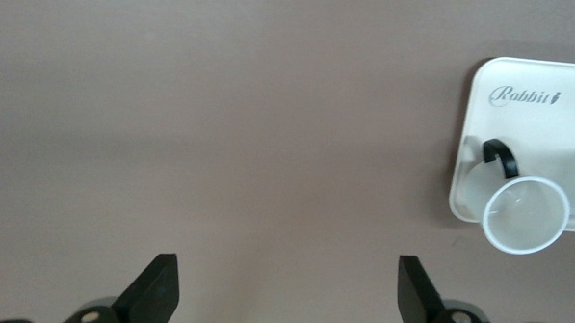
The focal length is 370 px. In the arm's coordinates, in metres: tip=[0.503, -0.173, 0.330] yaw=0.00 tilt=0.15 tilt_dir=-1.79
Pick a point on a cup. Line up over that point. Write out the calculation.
Cup: at (521, 211)
Spot straight below the gripper: (311, 123)
Error right in the picture ≈ 0.278 m
Error up in the picture ≈ -0.121 m
Picture right, in the arm's axes = (cos(yaw), sin(yaw)) = (cos(0.00), sin(0.00)) = (1.000, 0.000)
Picture up, in the arm's axes = (-sin(yaw), cos(yaw)) = (0.000, 1.000)
Move = error right × picture right + error up × picture up = 0.278 × (1.000, 0.000) + (-0.121) × (0.000, 1.000) = (0.278, -0.121) m
New position = tip + move = (0.503, -0.173) + (0.278, -0.121) = (0.781, -0.294) m
Length of the move = √(0.278² + (-0.121)²) = 0.303 m
Lined up before moving (within 0.02 m)? 0.303 ≥ 0.02, so no
